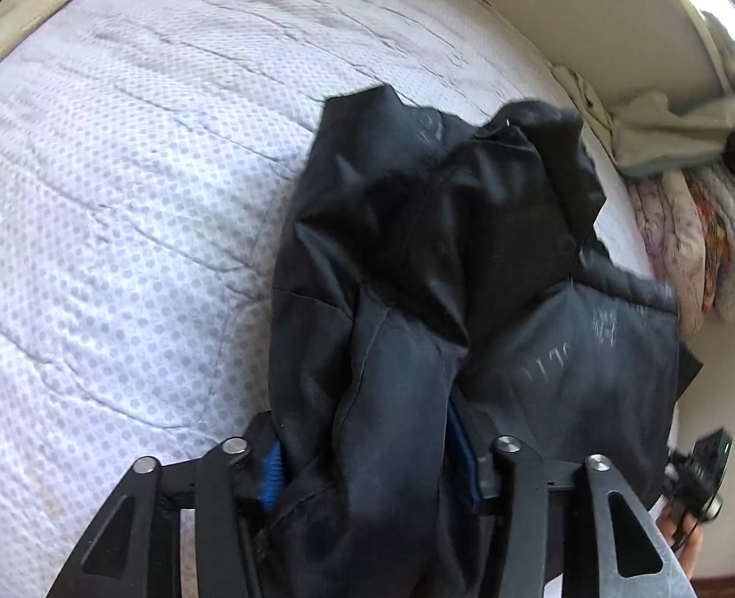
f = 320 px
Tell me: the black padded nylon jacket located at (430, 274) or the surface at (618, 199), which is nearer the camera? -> The black padded nylon jacket located at (430, 274)
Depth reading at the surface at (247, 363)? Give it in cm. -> 12.6 centimeters
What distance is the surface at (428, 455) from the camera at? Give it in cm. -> 8.2 centimeters
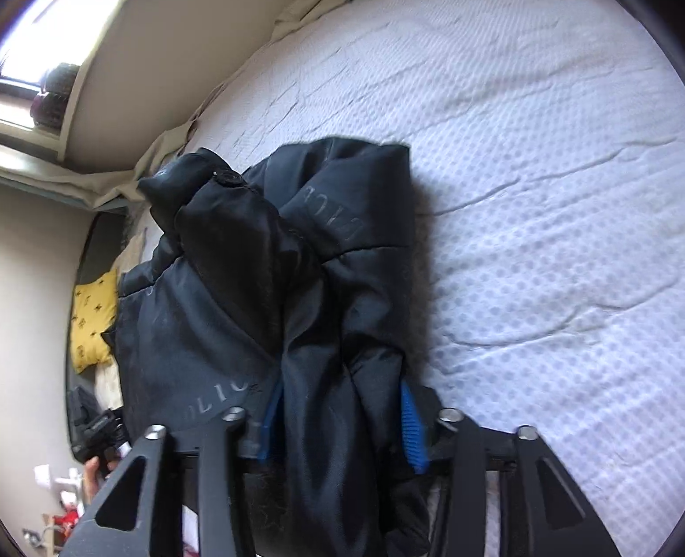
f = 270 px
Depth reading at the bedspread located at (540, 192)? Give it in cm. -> 11.0 centimeters
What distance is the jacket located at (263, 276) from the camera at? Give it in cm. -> 11.5 centimeters
